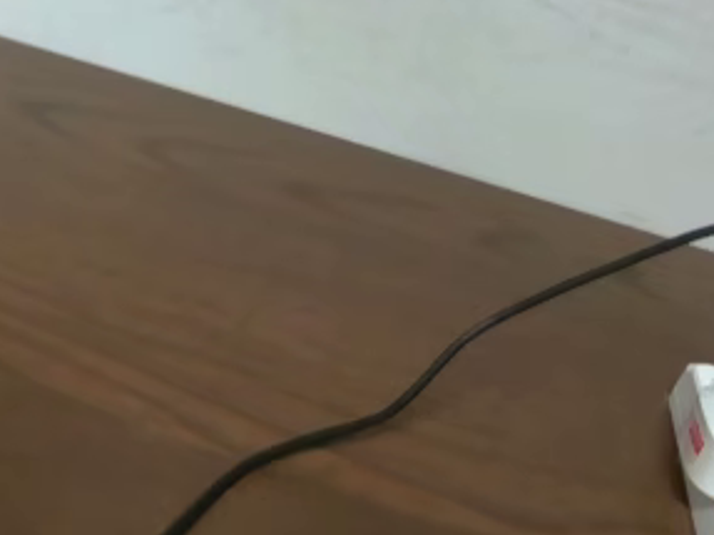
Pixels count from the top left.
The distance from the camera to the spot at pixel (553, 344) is 45.7 centimeters.
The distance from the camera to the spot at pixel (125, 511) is 29.6 centimeters.
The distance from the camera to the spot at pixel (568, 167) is 60.8 centimeters.
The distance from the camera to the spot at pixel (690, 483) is 37.0 centimeters.
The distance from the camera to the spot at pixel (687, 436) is 35.5 centimeters.
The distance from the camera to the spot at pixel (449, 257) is 51.4 centimeters.
